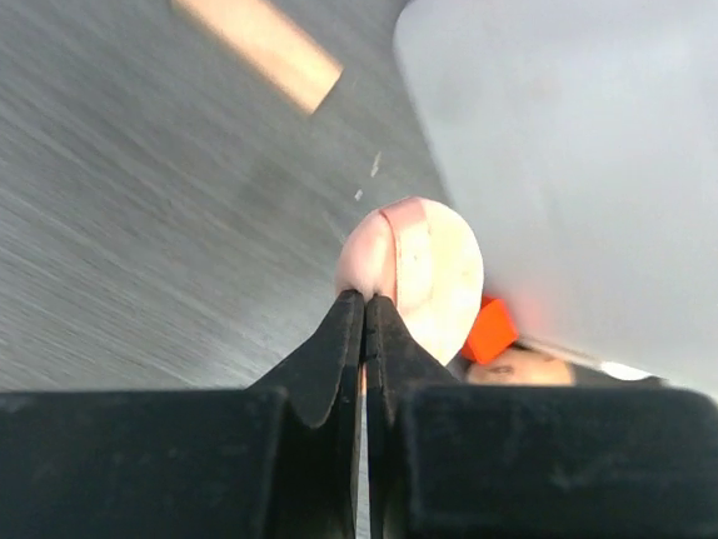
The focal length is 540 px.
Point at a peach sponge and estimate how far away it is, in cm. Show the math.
Pixel: (419, 268)
Endpoints: (358, 224), (478, 308)
Size in the image = sqrt((478 - 358)^2 + (308 - 224)^2) = 146 px
True size: about 4.3 cm
Depth = focal length * true size / size in the image = 540 * 4.3 / 146 = 15.9 cm
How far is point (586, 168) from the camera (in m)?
0.193
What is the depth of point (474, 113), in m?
0.235
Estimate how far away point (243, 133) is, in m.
0.244
